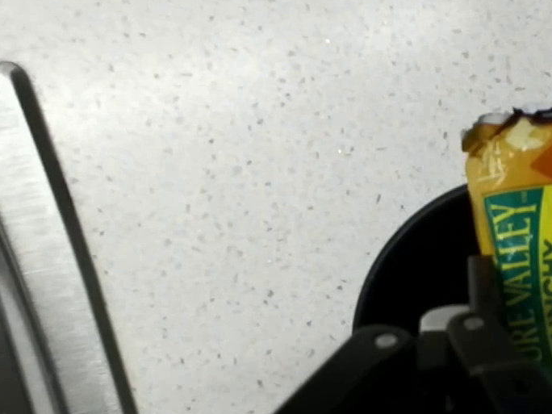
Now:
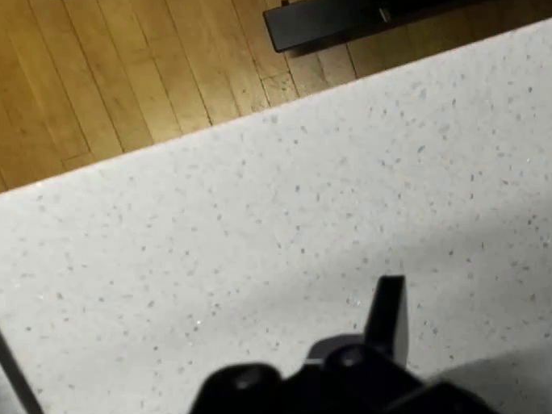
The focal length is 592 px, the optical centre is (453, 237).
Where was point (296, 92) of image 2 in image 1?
hidden
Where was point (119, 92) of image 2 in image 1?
hidden
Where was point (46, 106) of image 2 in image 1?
hidden
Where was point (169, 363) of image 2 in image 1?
[224, 161]
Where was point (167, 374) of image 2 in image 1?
[220, 174]
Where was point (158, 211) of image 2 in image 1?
out of view
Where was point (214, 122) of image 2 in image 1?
hidden
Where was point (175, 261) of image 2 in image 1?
[245, 35]
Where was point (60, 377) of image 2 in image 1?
[99, 166]
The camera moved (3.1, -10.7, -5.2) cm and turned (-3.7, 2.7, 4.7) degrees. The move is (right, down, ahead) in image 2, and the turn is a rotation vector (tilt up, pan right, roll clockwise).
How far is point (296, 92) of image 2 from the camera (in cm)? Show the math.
In image 1: hidden, so can't triangulate
Estimated depth ≈ 112.4 cm
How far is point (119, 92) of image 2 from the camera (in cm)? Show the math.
In image 1: hidden, so can't triangulate
Estimated depth ≈ 110.2 cm
